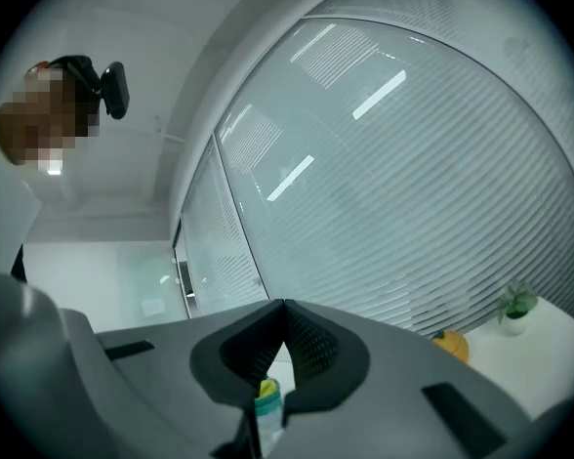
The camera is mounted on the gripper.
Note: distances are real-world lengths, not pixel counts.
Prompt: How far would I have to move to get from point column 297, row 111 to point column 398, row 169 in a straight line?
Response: approximately 448 mm

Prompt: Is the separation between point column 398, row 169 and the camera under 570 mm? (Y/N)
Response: Y

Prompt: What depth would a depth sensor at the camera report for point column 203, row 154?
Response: approximately 1152 mm

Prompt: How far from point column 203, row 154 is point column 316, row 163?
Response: approximately 1195 mm

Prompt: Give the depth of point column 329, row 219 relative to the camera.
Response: approximately 426 mm

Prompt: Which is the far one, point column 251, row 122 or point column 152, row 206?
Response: point column 152, row 206

